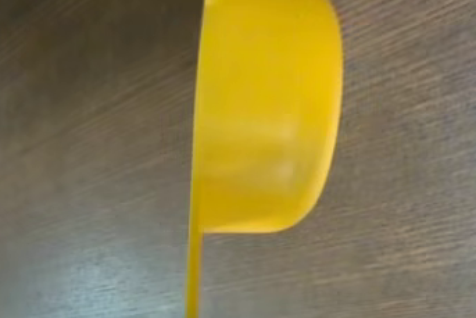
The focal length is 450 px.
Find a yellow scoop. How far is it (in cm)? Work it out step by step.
Location: (269, 52)
Endpoints: (193, 155), (330, 165)
Size in the image = √((330 − 193)² + (165 − 155)²) = 137 px
True size ≈ 3.0 cm
Distance = focal length × true size / size in the image = 450 × 3.0 / 137 = 9.9 cm
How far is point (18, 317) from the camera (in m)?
0.307
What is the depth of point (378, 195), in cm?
17.5
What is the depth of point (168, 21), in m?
0.186
